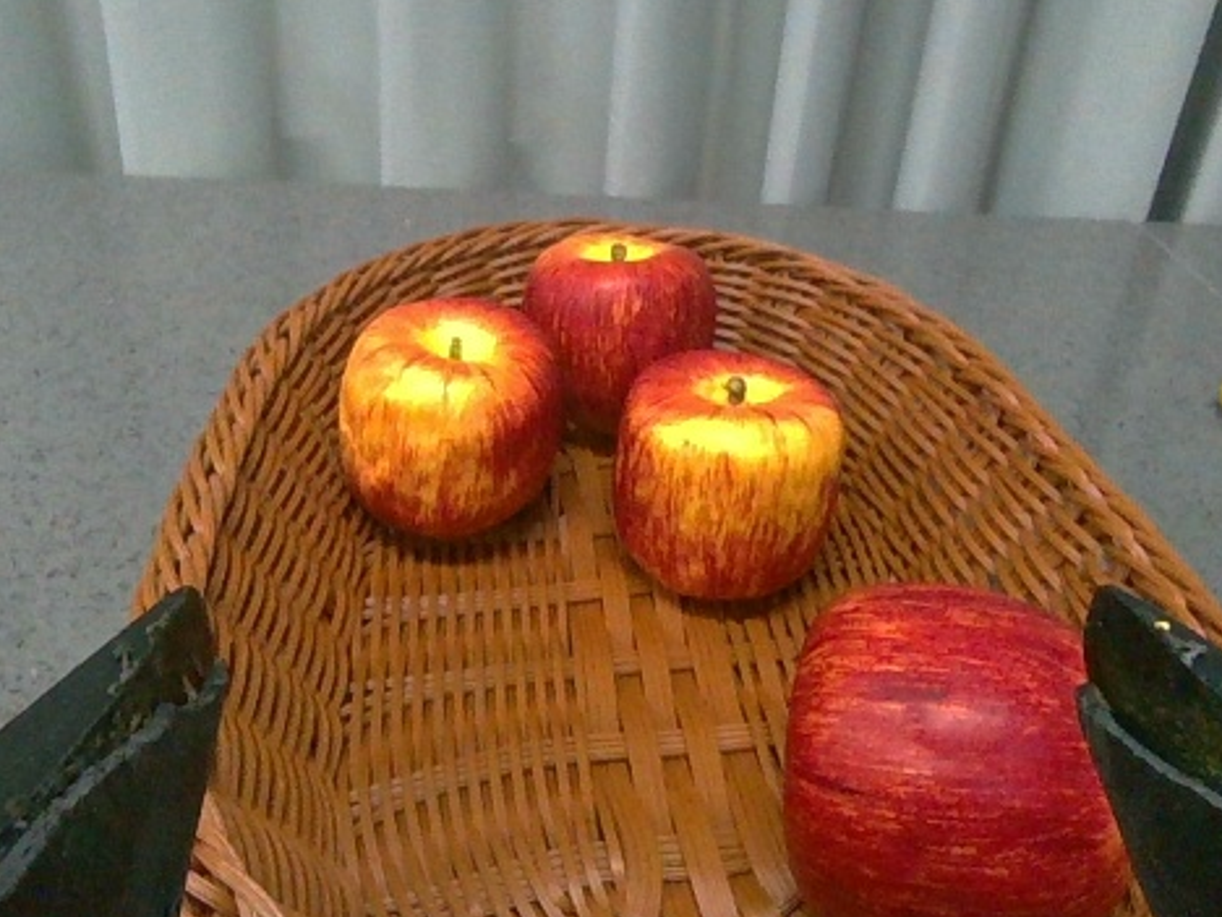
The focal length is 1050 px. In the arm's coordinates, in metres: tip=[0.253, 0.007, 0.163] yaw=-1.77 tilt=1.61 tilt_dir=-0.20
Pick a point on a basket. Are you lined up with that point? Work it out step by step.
Basket: at (489, 735)
Where the gripper would land if it went straight down: below the picture
Error right in the picture ≈ -0.016 m
Error up in the picture ≈ 0.112 m
Picture right, in the arm's axes = (cos(yaw), sin(yaw)) = (cos(-1.77), sin(-1.77)) = (-0.198, -0.980)
Picture up, in the arm's axes = (-sin(yaw), cos(yaw)) = (0.980, -0.198)
Move = error right × picture right + error up × picture up = -0.016 × (-0.198, -0.980) + 0.112 × (0.980, -0.198) = (0.113, -0.006) m
New position = tip + move = (0.253, 0.007) + (0.113, -0.006) = (0.366, 0.001) m
Distance to move = √(0.113² + (-0.006)²) = 0.113 m
Lined up (within 0.02 m)? 0.113 ≥ 0.02, so no
